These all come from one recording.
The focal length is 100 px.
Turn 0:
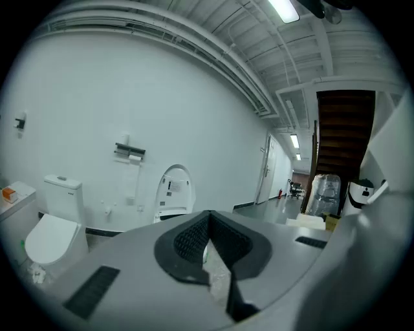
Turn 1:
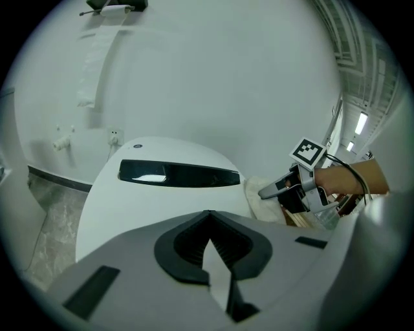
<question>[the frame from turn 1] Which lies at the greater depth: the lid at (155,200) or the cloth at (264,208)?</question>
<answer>the cloth</answer>
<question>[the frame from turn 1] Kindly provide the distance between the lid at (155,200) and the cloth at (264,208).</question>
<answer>Looks like 23.7 cm.</answer>
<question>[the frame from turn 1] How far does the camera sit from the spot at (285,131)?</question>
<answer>Roughly 62.9 cm.</answer>
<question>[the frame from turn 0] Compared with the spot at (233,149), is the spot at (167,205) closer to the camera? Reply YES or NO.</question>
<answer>YES</answer>
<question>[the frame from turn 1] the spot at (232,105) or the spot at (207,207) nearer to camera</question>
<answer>The spot at (207,207), by the look of it.</answer>
